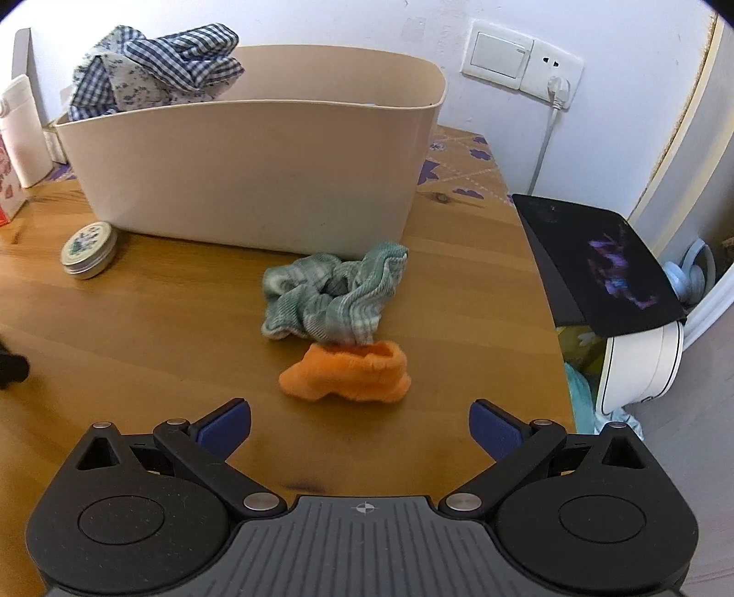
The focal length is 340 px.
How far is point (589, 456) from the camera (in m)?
0.065
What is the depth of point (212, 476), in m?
0.064
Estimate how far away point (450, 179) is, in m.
0.330
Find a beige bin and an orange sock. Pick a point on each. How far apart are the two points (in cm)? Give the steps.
Beige bin: pixel (257, 170), depth: about 16.7 cm
Orange sock: pixel (348, 376), depth: about 14.6 cm
Offset in the image plane: about 11.7 cm
Depth offset = 16.7 - 14.6 = 2.1 cm
Distance = sqrt(offset in the image plane^2 + depth offset^2) = sqrt(11.7^2 + 2.1^2) = 11.9 cm
